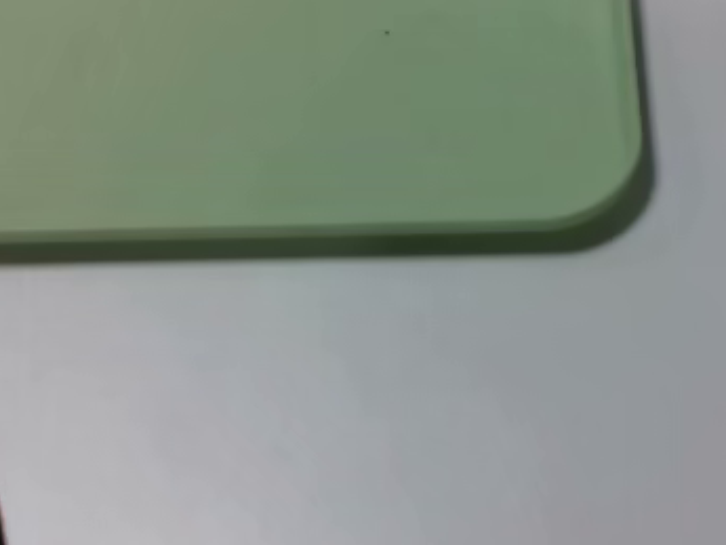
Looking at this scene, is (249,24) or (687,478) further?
(249,24)

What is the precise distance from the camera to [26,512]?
0.379 meters

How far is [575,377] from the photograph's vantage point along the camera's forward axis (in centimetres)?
38.2

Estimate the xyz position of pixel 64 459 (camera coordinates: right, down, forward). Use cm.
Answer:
(-8.6, 5.4, 38.5)

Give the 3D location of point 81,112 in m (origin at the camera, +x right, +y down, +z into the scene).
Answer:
(-0.095, -0.054, 0.443)

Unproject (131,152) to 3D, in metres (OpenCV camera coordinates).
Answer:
(-0.076, -0.040, 0.433)

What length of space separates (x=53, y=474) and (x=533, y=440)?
0.457 feet

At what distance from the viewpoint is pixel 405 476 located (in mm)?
372

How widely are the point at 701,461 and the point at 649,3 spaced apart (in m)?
0.175

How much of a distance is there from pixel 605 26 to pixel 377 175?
0.327 ft

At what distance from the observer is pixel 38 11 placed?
0.467m

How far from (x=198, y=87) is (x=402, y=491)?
16.2cm

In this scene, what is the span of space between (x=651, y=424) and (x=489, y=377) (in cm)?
5.0

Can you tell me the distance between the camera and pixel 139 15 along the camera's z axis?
1.519 feet

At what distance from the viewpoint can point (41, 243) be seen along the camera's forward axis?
421 millimetres

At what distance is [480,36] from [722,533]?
0.191 metres

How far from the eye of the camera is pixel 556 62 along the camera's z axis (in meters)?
0.436

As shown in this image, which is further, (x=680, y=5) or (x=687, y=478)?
(x=680, y=5)

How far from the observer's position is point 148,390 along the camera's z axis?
394 mm

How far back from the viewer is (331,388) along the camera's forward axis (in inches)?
15.28
